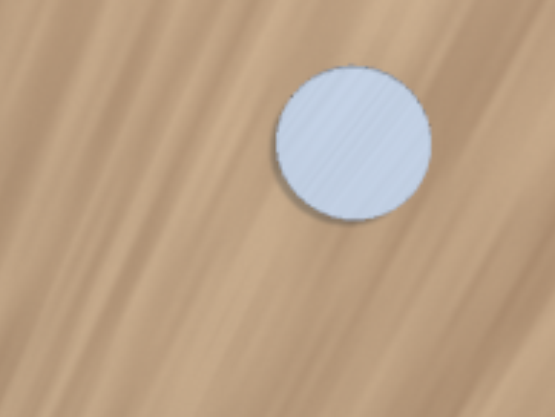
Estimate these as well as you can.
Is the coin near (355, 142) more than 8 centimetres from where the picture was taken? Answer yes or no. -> yes
